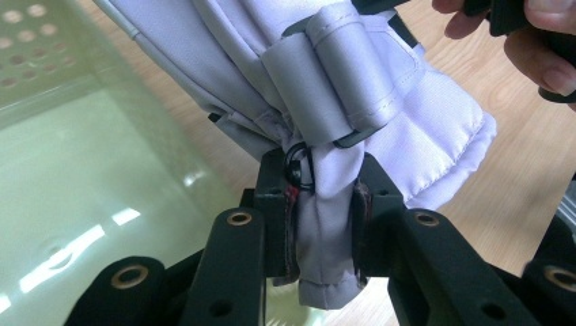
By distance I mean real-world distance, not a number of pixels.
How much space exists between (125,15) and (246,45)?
4.1cm

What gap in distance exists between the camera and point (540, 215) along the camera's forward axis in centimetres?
31.9

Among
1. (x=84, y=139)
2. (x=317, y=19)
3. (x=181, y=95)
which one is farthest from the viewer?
(x=181, y=95)

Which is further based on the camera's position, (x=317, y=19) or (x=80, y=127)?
(x=80, y=127)

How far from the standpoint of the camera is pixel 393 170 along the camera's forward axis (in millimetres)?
110

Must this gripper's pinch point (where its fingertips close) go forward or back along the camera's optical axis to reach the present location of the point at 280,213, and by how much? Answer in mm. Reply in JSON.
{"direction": "back", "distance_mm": 34}

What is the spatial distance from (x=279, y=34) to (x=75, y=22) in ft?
0.69

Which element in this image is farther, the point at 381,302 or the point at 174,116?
the point at 174,116

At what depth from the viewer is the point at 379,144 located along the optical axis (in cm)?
11.2

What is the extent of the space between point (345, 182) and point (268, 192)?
0.94 inches

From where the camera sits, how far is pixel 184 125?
27.5 centimetres

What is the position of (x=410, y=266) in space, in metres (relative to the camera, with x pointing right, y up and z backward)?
(0.028, -0.023, -0.066)

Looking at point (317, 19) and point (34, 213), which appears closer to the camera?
point (317, 19)

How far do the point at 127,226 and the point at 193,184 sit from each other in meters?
0.06

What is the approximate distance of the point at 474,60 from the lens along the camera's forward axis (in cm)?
41.4

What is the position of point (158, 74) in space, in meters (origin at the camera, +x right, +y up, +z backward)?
(-0.128, 0.088, -0.293)

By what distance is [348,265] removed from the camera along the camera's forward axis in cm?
9.0

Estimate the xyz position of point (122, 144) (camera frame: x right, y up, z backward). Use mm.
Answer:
(-141, 15, -252)

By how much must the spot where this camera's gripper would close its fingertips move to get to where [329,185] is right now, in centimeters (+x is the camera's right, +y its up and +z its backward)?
(0.2, 0.0, 2.6)

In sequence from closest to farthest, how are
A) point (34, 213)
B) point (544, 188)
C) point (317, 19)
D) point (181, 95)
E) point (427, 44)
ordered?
point (317, 19) → point (34, 213) → point (181, 95) → point (544, 188) → point (427, 44)

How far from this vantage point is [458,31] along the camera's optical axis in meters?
0.16

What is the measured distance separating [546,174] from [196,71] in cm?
42.6

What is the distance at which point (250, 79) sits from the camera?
0.303 feet

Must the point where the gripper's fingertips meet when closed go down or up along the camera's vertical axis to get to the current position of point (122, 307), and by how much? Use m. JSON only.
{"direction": "down", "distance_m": 0.019}

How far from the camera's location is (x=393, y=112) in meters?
0.08

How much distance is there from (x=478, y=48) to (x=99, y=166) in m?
0.51

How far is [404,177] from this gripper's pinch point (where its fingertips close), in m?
0.03
